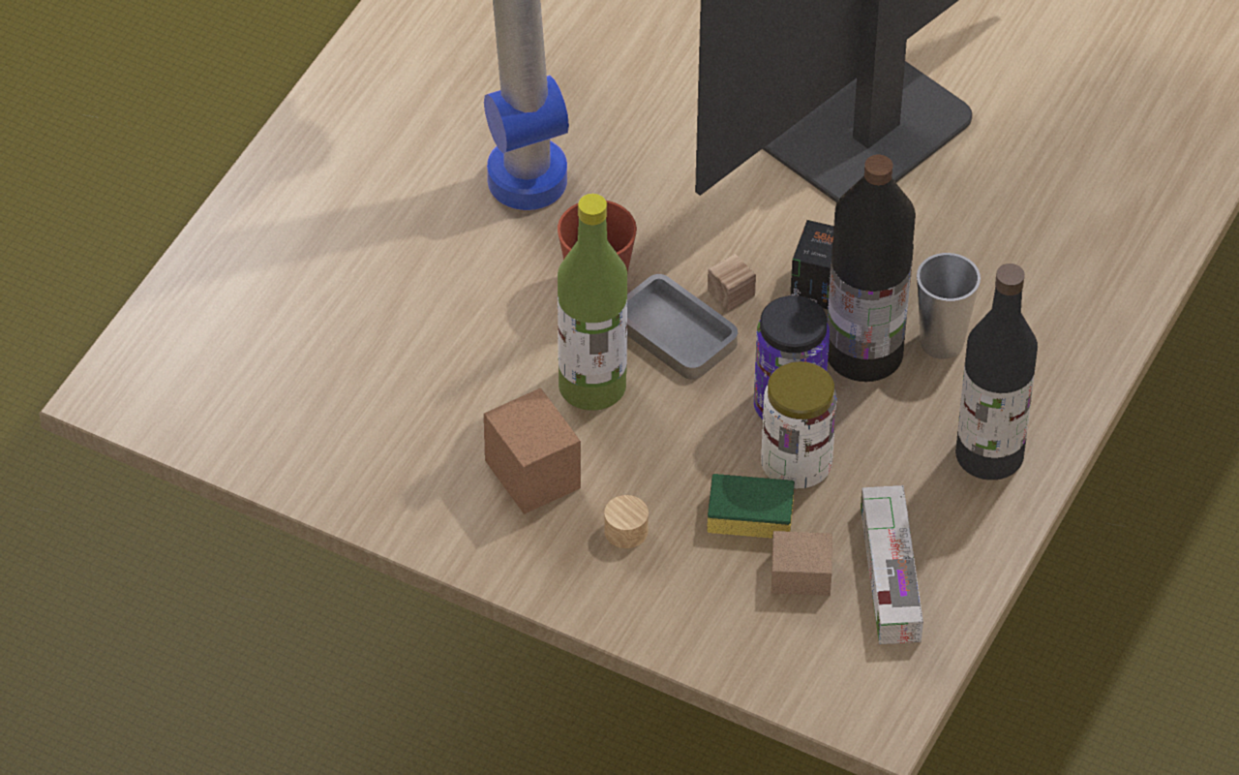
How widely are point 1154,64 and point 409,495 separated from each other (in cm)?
108.7

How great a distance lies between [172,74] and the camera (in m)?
6.107

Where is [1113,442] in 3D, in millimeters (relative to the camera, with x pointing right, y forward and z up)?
(656, 5688, -73)

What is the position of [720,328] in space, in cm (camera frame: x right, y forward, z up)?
(11.4, 483.0, 6.6)

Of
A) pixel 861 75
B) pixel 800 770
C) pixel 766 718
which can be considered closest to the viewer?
pixel 766 718

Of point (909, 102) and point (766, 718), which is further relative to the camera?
point (909, 102)

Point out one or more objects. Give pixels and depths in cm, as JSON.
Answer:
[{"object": "bottle", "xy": [870, 275], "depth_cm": 465.2}, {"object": "sponge", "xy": [749, 506], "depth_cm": 463.7}]

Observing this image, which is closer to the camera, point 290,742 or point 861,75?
point 861,75

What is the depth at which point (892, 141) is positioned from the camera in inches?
197.25

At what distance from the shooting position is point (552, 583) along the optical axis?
4.610 metres

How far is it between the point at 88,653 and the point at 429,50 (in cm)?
93.3

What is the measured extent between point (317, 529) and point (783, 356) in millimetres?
540

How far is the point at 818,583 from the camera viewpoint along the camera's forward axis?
15.045 ft

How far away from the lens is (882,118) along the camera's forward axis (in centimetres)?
498.5

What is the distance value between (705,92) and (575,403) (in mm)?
376

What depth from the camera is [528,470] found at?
4615mm

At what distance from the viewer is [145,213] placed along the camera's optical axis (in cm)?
593.7

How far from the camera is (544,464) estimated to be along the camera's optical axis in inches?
182.02
